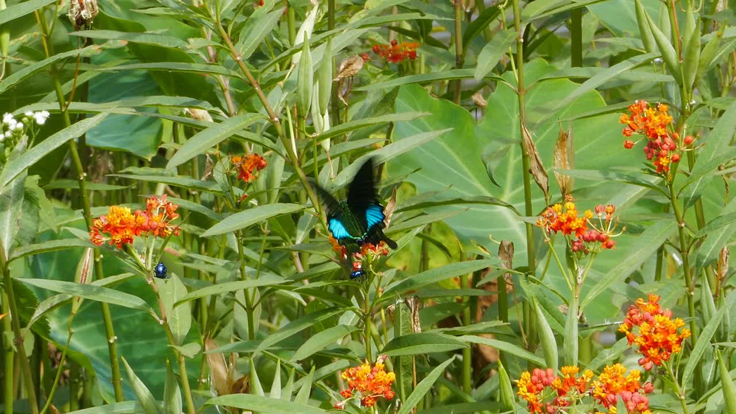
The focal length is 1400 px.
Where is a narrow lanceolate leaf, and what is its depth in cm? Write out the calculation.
Location: (91, 293)
Edge pixels: (19, 278), (150, 306)
Span in pixels = √((150 − 19)² + (306 − 278)²) = 134 px
Actual span ≈ 10.9 cm
Distance from the camera = focal length × actual span ÷ span in pixels = 1400 × 10.9 ÷ 134 = 113.9 cm
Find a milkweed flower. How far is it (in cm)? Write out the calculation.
Location: (134, 222)
Edge pixels: (89, 233), (176, 213)
Span in pixels = √((176 − 89)² + (233 − 213)²) = 89 px
Actual span ≈ 7.2 cm
Distance from the camera = focal length × actual span ÷ span in pixels = 1400 × 7.2 ÷ 89 = 113.3 cm
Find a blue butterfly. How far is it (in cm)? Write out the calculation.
Location: (356, 214)
Edge pixels: (357, 170), (359, 276)
Span in pixels = √((359 − 357)² + (276 − 170)²) = 106 px
Actual span ≈ 8.9 cm
Distance from the camera = focal length × actual span ÷ span in pixels = 1400 × 8.9 ÷ 106 = 117.5 cm
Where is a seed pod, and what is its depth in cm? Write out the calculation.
Location: (305, 81)
Edge pixels: (303, 117), (306, 38)
Span in pixels = √((306 − 303)² + (117 − 38)²) = 79 px
Actual span ≈ 6.5 cm
Distance from the camera = focal length × actual span ÷ span in pixels = 1400 × 6.5 ÷ 79 = 115.2 cm
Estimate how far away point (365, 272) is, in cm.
118.3
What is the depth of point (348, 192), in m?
1.194
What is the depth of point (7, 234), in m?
1.251
